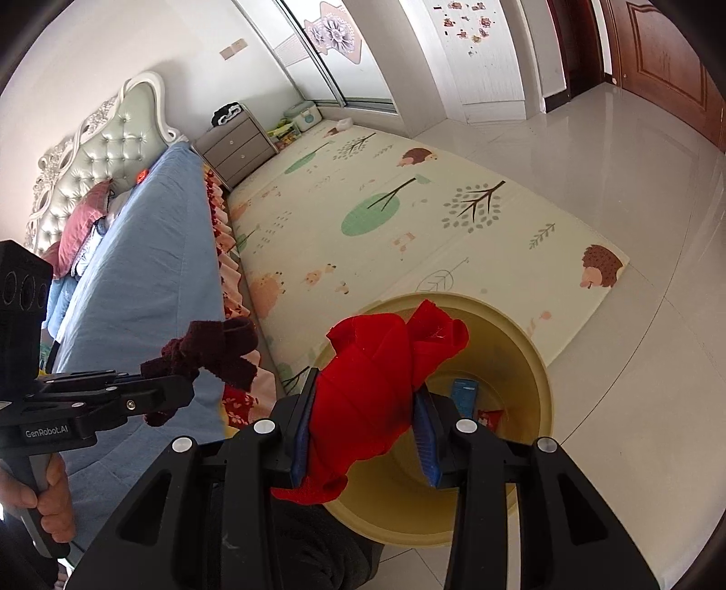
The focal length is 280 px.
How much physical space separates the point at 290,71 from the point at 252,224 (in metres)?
1.322

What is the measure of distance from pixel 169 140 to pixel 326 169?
4.257ft

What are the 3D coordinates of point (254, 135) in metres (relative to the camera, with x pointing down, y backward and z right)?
(-1.099, -1.465, -0.692)

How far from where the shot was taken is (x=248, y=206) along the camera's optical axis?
1322 mm

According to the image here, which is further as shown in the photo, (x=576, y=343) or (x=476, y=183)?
(x=476, y=183)

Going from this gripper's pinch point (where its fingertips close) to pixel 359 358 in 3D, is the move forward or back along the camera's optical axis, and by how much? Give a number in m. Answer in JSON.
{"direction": "back", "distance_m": 0.028}

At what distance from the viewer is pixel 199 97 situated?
1.324 metres

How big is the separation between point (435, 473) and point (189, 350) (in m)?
0.118

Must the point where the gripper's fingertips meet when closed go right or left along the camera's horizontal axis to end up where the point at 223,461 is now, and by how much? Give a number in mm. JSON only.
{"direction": "left", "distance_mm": 42}

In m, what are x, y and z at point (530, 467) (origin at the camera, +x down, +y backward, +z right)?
(0.048, -0.060, 0.050)

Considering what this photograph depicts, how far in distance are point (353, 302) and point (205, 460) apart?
25.77 inches

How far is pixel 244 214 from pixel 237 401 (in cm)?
112.8

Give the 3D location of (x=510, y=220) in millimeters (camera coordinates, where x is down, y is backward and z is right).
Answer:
(-225, -639, 395)

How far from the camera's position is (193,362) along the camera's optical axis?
0.126 metres

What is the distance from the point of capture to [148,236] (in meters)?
0.479

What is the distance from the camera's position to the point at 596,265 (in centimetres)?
47.7

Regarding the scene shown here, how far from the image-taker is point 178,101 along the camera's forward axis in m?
1.249

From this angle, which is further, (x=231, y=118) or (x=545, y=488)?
(x=231, y=118)

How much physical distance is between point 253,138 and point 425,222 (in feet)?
4.653

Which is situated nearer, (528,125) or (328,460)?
(328,460)

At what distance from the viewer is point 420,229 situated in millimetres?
749

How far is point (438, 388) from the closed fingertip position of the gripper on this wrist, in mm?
398

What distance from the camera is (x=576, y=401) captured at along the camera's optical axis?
390 mm

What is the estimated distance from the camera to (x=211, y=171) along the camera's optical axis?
1.411m

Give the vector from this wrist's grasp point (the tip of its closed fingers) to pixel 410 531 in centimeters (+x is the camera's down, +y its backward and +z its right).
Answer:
(19.5, -8.2, 4.9)

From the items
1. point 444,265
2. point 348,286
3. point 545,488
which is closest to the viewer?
point 545,488

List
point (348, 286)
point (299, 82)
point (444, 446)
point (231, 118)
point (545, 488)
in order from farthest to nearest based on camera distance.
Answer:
point (299, 82)
point (231, 118)
point (348, 286)
point (444, 446)
point (545, 488)
